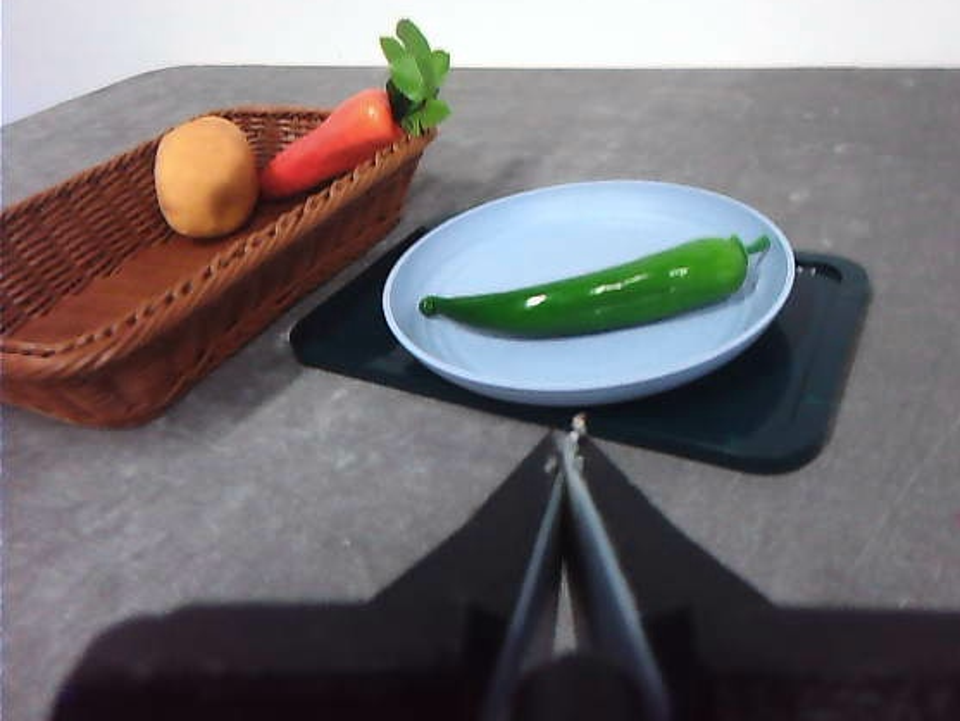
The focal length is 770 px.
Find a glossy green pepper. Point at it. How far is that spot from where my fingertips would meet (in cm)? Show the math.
Where the fingertips would meet: pixel (564, 454), depth ≈ 13.4 cm
Glossy green pepper: pixel (595, 290), depth ≈ 35.9 cm
Ahead = object depth - fingertip depth = 35.9 - 13.4 = 22.5 cm
Right of the fingertips ≈ 1.4 cm
Down from the fingertips ≈ -3.2 cm
Total distance = sqrt(ahead^2 + right^2 + down^2) = sqrt(22.5^2 + 1.4^2 + (-3.2)^2) = 22.8 cm
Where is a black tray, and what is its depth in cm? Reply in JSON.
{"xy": [778, 385], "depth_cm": 33.1}
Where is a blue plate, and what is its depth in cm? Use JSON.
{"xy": [498, 247], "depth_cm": 44.5}
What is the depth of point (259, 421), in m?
0.353
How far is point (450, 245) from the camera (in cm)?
43.5
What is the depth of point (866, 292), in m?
0.383
